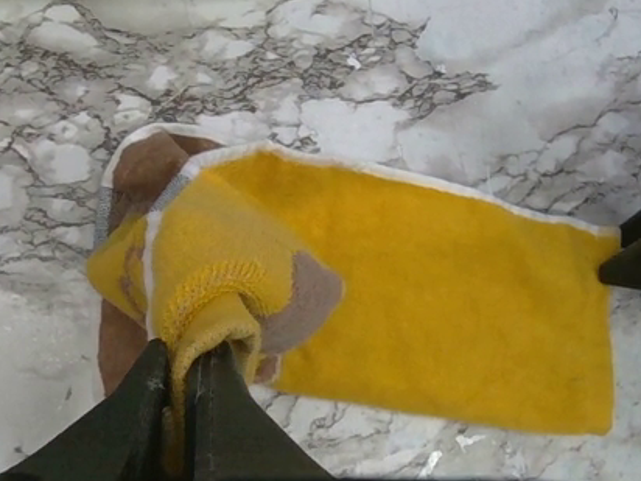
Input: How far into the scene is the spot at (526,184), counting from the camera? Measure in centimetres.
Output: Approximately 42.6 cm.
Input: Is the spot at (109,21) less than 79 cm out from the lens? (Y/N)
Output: Y
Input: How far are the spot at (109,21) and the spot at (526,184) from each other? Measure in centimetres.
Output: ~25.9 cm
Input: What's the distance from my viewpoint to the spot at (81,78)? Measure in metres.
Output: 0.343 m from the camera.
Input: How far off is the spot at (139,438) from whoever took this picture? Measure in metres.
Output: About 0.087 m.
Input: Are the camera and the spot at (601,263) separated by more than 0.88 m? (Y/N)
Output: N
